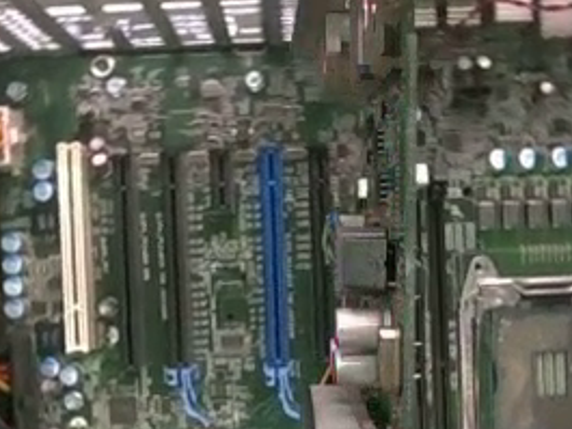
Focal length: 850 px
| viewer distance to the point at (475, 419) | 35.6 cm |
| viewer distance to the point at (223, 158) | 35.7 cm |
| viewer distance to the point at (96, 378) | 35.9 cm |
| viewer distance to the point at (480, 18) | 35.0 cm |
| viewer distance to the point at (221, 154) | 35.7 cm |
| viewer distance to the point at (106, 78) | 36.7 cm |
